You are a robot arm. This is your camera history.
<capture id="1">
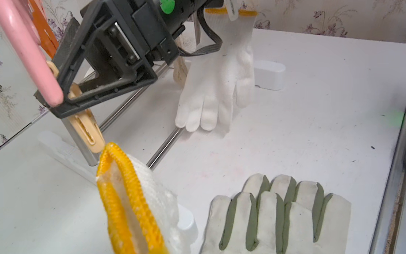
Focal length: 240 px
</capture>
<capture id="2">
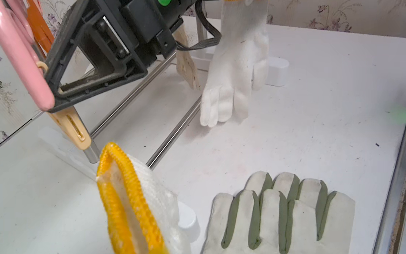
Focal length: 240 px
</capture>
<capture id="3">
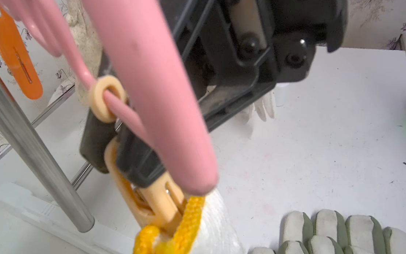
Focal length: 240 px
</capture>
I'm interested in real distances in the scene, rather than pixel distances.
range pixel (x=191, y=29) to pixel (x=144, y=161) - 4.0 centimetres
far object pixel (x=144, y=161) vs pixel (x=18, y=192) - pixel (x=18, y=192)
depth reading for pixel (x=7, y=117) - 16.7 centimetres
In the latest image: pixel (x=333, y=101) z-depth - 51.8 centimetres
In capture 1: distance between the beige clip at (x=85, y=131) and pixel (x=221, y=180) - 27.3 centimetres
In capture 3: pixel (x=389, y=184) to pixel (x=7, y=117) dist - 46.3 centimetres
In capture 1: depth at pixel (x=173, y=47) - 19.3 centimetres
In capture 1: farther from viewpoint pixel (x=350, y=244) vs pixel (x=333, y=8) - pixel (x=333, y=8)
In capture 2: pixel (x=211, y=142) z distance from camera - 47.2 centimetres
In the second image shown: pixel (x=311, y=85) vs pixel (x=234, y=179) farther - pixel (x=311, y=85)
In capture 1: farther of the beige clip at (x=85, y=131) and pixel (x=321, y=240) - pixel (x=321, y=240)
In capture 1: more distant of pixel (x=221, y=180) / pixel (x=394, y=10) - pixel (x=394, y=10)
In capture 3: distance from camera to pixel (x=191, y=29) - 7.6 centimetres
